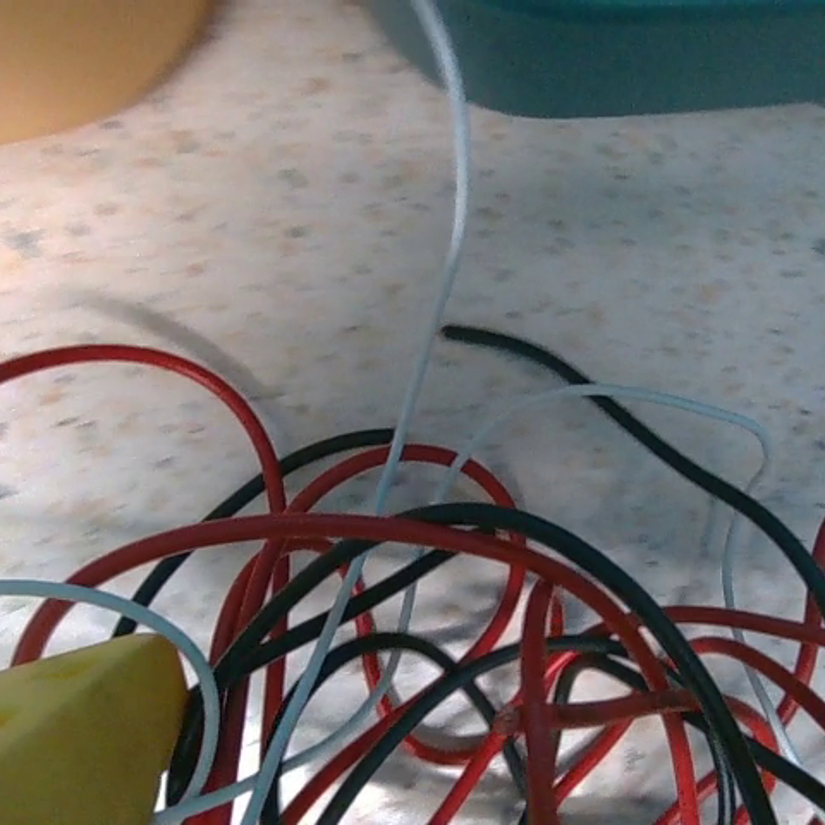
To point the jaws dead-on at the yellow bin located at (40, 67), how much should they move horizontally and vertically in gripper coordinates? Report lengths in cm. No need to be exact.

7 cm to the left / 8 cm up.

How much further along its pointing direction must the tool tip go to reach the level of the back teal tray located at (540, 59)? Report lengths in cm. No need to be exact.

Approx. 4 cm.

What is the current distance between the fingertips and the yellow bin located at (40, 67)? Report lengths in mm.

Approx. 113 mm.

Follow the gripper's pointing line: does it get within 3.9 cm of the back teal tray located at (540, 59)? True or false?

False.

